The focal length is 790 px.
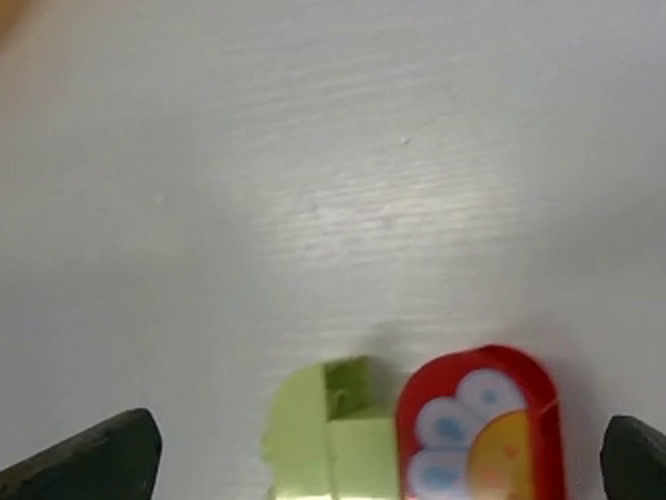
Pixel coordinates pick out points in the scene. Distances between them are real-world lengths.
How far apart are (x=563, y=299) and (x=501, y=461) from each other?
0.05m

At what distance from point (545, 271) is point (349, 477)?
79 mm

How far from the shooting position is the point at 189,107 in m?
0.27

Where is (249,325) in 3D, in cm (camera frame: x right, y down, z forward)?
(-2.7, 2.5, 25.7)

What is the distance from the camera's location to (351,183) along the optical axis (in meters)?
0.24

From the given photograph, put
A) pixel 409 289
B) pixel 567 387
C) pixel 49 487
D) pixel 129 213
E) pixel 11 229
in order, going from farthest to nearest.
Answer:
1. pixel 11 229
2. pixel 129 213
3. pixel 409 289
4. pixel 567 387
5. pixel 49 487

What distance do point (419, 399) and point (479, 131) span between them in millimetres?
80

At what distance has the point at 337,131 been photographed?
0.809 feet

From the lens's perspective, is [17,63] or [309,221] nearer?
[309,221]

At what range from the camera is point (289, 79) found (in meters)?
0.25

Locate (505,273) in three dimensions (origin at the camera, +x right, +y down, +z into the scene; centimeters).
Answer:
(4.9, 0.7, 22.3)

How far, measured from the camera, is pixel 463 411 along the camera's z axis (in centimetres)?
19.5

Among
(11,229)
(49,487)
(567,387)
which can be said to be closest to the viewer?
(49,487)

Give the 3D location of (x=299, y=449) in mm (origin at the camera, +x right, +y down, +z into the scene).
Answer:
(-9, 55, 213)

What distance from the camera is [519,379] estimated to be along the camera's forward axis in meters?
0.19

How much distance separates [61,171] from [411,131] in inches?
5.12

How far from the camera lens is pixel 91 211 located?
0.28 m

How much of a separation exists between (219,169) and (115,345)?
7.2 cm

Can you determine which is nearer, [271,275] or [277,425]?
[277,425]

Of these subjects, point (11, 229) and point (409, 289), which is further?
point (11, 229)

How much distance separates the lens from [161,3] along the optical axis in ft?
0.90

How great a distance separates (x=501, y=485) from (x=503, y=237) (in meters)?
0.07

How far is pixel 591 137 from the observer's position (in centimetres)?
21.5
